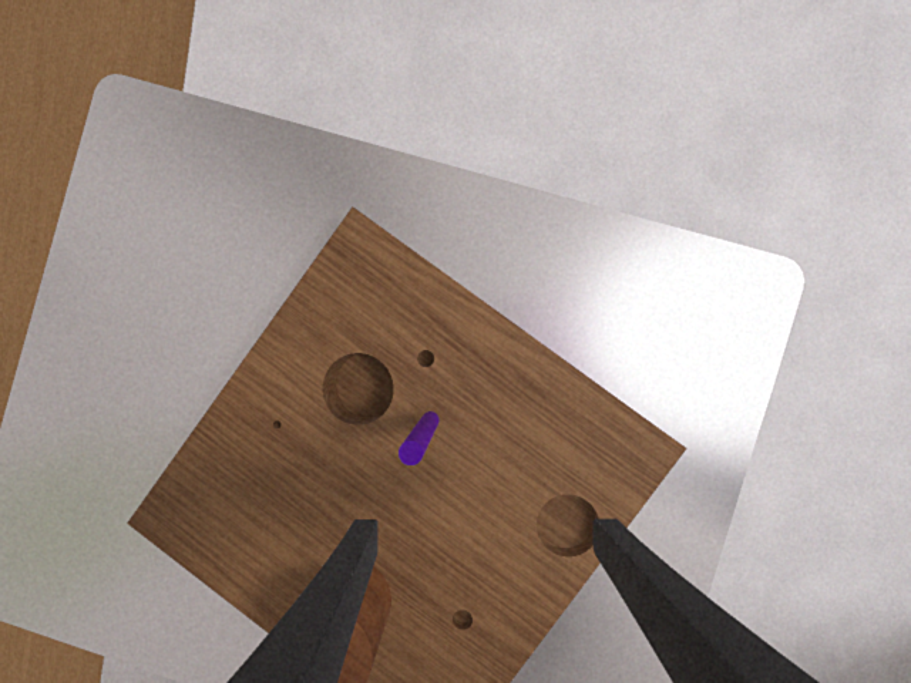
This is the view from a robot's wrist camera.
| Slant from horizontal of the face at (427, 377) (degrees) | 0 degrees |
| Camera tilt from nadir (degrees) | 3 degrees |
